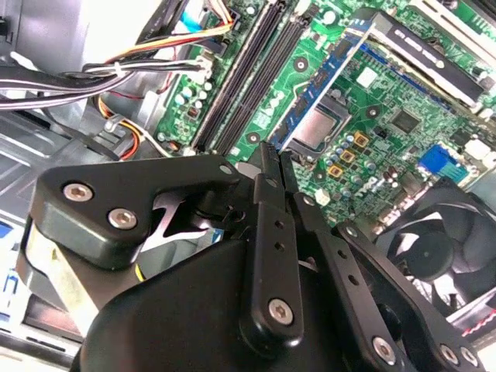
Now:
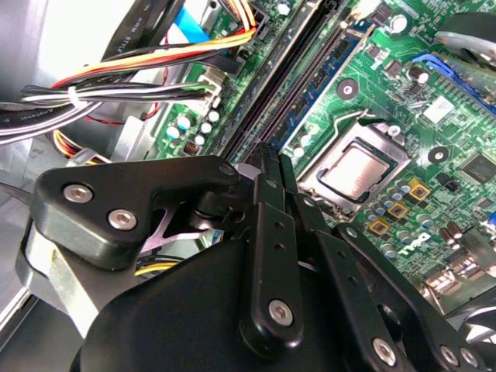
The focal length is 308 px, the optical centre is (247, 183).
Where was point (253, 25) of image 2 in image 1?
[230, 21]
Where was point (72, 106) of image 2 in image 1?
[116, 75]
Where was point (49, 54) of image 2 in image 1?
[91, 49]
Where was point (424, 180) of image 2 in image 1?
[365, 133]
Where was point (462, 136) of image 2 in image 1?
[387, 96]
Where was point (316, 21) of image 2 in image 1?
[273, 17]
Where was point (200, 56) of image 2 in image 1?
[197, 40]
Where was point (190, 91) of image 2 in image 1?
[191, 65]
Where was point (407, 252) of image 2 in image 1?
[361, 194]
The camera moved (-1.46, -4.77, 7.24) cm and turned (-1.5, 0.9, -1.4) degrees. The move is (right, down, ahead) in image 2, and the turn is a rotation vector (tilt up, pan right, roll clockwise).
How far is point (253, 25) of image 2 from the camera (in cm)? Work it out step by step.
In image 1: (230, 21)
Lens distortion: small
Corrected for the turn = (230, 21) rotated by (1.5, -0.9, 1.4) degrees = (229, 10)
Disparity in x = 229 - 253 = -24 px
Pixels from centre = 229 - 247 = -18 px
Depth = (focal length · move right - pixels from centre · move ahead) / disparity = (308 · (-1.46) - (-18) · 7.24) / (-24) = (-449.68 - (-130.32)) / (-24) = -319.36 / (-24) = 13.3 cm
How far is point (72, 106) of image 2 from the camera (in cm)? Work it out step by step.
In image 1: (116, 75)
Lens distortion: small
Corrected for the turn = (116, 75) rotated by (1.5, -0.9, 1.4) degrees = (112, 62)
Disparity in y = 62 - 106 = -44 px
Pixels from centre = 62 - 183 = -121 px
Depth = (focal length · move down - pixels from centre · move ahead) / disparity = (308 · (-4.77) - (-121) · 7.24) / (-44) = (-1469.16 - (-876.04)) / (-44) = -593.12 / (-44) = 13.5 cm
